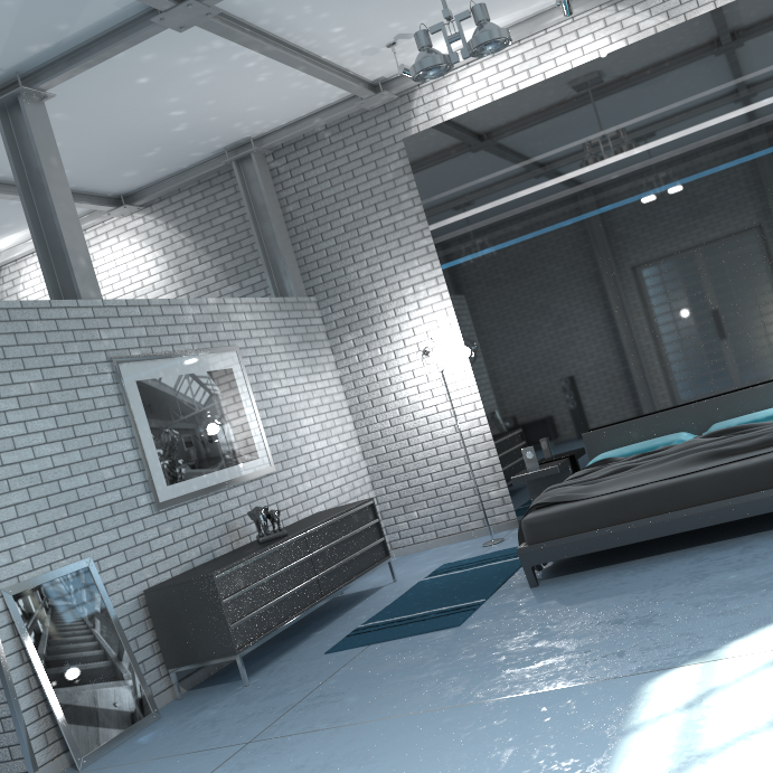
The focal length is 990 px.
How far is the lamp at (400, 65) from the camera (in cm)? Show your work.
Endpoints: (393, 40), (409, 78)
True size ≈ 31.9 cm
Size in pixels = √((409 − 393)² + (78 − 40)²) = 41 px
Depth = focal length × true size / size in pixels = 990 × 31.9 / 41 = 770.3 cm
